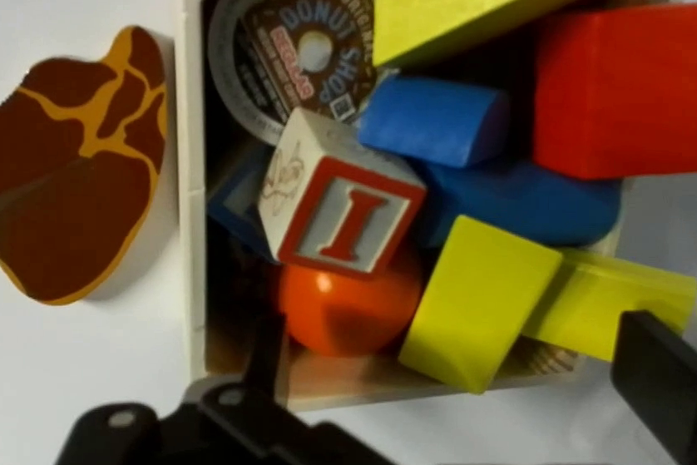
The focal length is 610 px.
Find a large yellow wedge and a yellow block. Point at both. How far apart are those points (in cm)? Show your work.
Large yellow wedge: pixel (469, 6), depth ≈ 13.7 cm
Yellow block: pixel (609, 303), depth ≈ 17.0 cm
Offset across the image ≈ 8.3 cm
Depth offset = 17.0 - 13.7 = 3.3 cm
Distance = √(offset across the image² + depth offset²) = √(8.3² + 3.3²) = 8.9 cm
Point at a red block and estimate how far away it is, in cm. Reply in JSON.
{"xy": [631, 89], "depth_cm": 14.8}
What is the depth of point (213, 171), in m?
0.171
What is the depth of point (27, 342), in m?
0.214
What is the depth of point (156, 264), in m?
0.214
